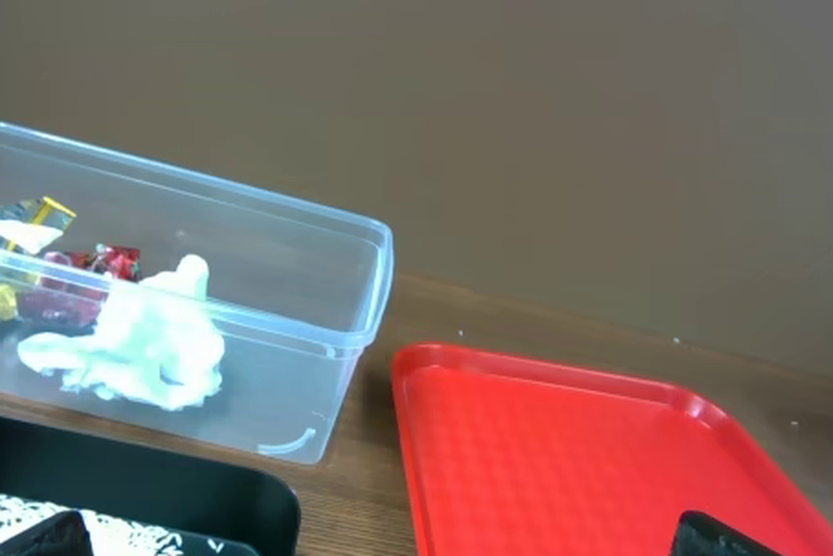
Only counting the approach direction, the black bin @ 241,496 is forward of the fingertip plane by 14.5 cm.
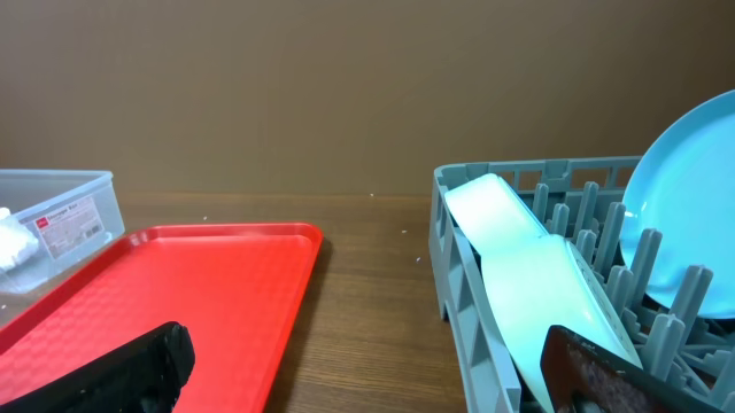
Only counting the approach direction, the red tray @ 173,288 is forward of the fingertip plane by 28.3 cm.
